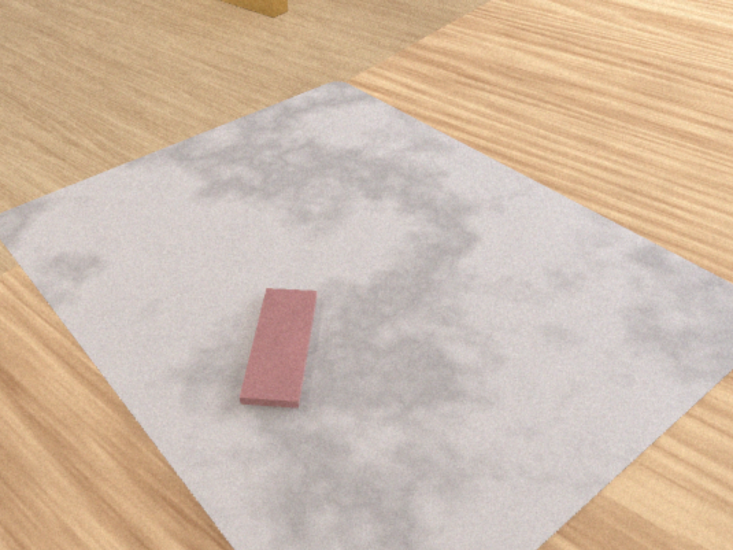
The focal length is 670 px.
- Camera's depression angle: 41 degrees
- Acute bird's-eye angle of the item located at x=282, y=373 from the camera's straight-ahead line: 3 degrees
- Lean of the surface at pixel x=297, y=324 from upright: 90 degrees
